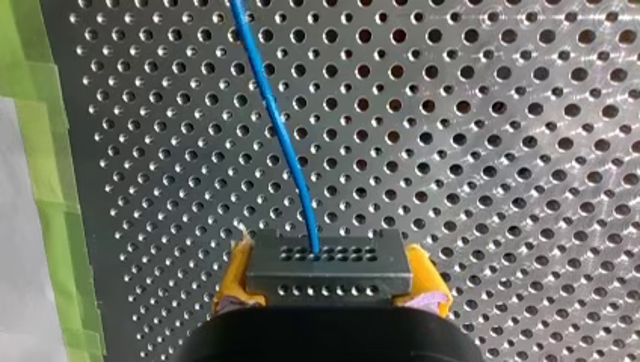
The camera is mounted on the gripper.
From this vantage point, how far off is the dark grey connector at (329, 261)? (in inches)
4.4
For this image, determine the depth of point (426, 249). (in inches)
12.4
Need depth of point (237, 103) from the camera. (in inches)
11.9
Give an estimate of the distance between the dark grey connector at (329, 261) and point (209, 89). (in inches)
8.6
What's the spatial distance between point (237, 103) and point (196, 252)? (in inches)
4.9
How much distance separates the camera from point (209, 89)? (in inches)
11.8
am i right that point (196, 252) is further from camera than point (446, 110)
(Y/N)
Y
